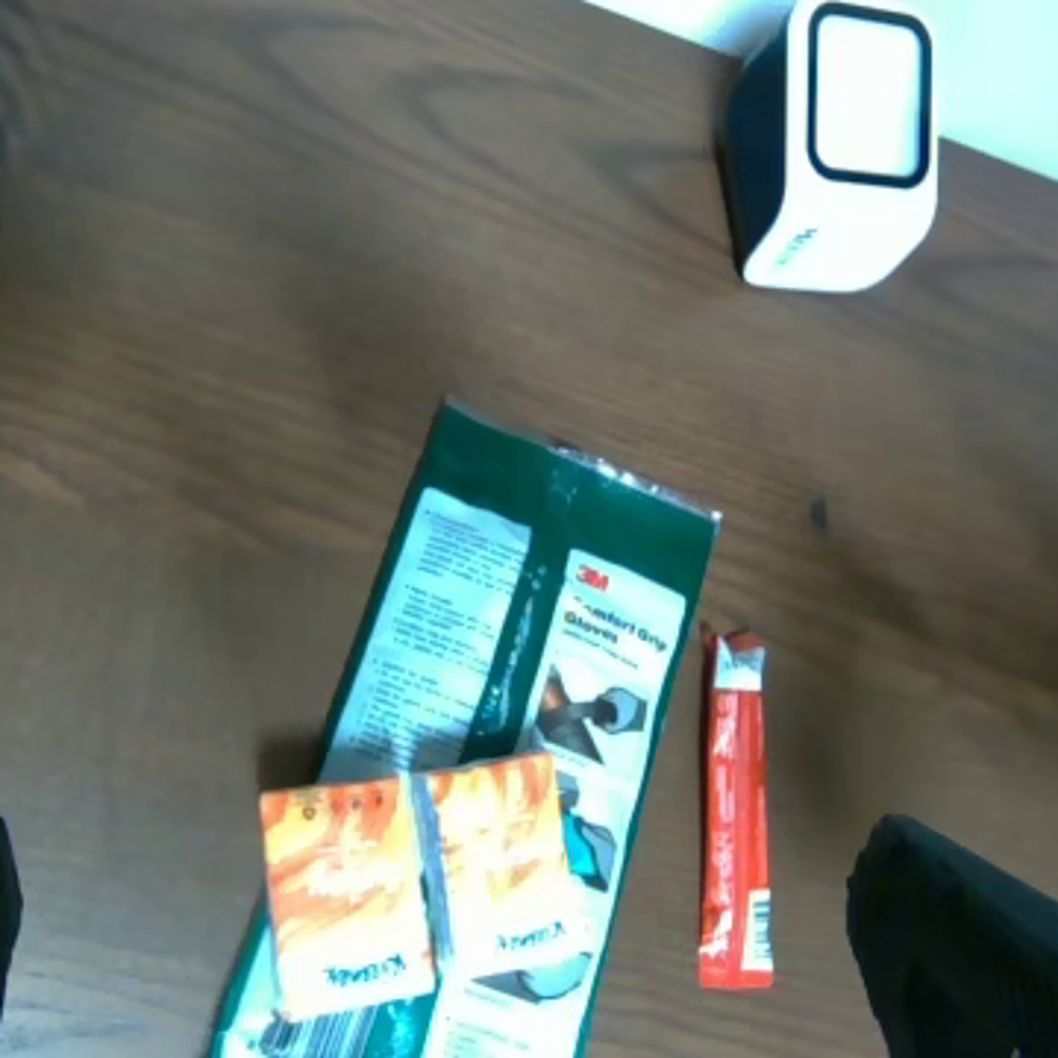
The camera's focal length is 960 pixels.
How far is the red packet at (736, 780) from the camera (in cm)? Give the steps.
Real span ≈ 14.9 cm
Opposite edges: (736, 633), (736, 988)
Span in the image = 988 - 633 = 355 px
Depth = focal length × real span / span in the image = 960 × 14.9 / 355 = 40.3 cm
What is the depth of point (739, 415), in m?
0.480
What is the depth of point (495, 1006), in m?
0.359
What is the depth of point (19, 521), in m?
0.377
